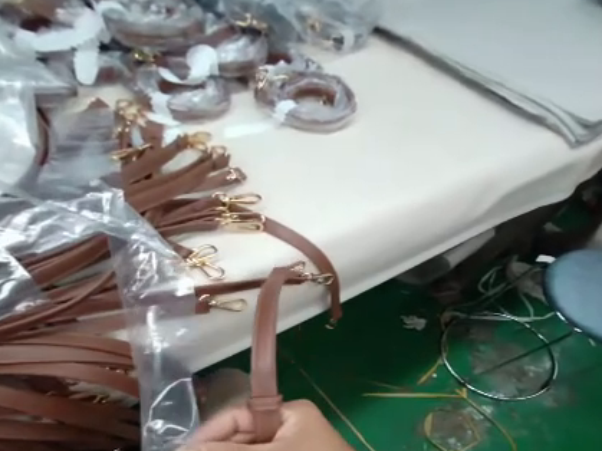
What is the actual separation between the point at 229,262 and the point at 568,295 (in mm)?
693

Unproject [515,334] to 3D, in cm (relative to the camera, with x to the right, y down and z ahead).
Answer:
(62.6, 40.7, 121.5)

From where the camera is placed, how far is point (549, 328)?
4.097ft

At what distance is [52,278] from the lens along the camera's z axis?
30.2 cm

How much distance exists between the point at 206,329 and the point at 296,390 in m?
0.77

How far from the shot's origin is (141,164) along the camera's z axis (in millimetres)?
426

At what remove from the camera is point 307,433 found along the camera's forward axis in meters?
0.23

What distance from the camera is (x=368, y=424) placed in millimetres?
961

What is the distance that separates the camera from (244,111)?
0.57m

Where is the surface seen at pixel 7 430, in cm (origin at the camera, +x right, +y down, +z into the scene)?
(-20.7, 18.6, 28.4)

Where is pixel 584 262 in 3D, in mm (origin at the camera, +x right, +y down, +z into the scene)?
(562, 93, 873)

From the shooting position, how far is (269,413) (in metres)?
0.24

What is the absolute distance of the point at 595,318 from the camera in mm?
764

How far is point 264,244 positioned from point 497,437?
3.305 ft

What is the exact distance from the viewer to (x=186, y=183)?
41.9 cm
